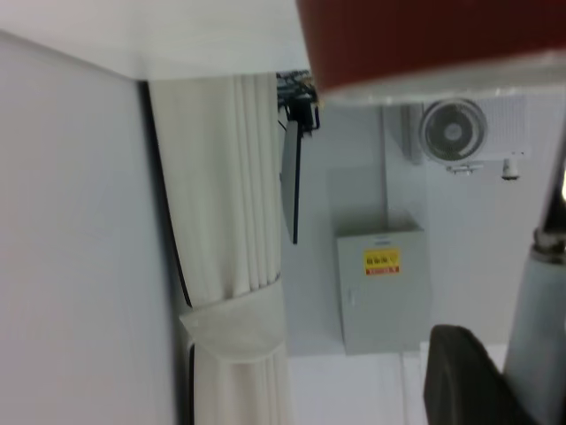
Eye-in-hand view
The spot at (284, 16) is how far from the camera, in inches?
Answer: 17.8 inches.
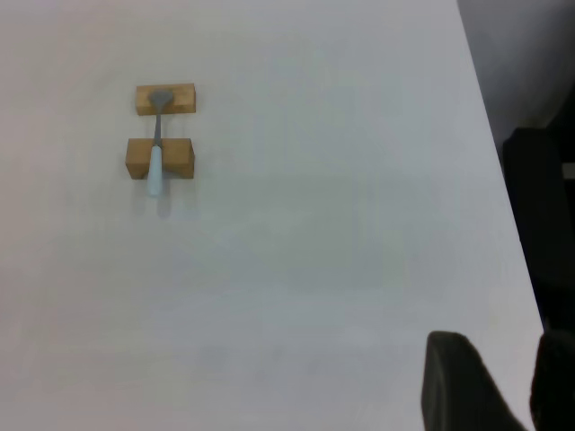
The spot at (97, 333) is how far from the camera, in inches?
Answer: 18.4 inches.
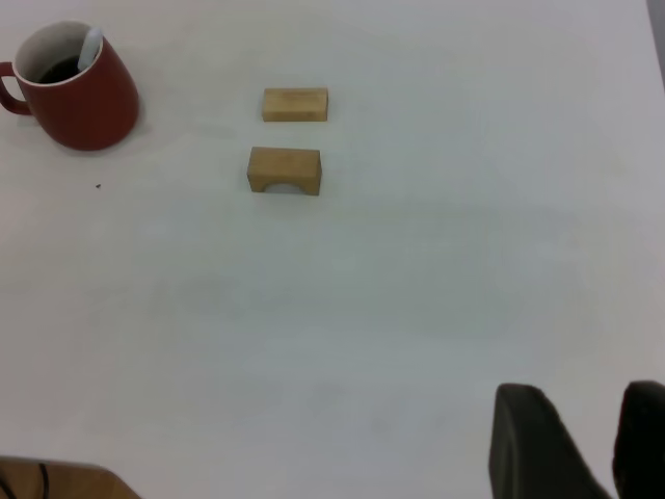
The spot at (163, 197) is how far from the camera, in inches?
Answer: 22.3 inches.
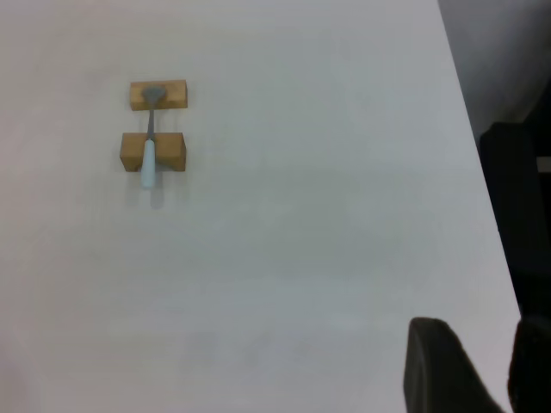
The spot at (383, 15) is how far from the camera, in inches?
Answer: 25.9 inches.
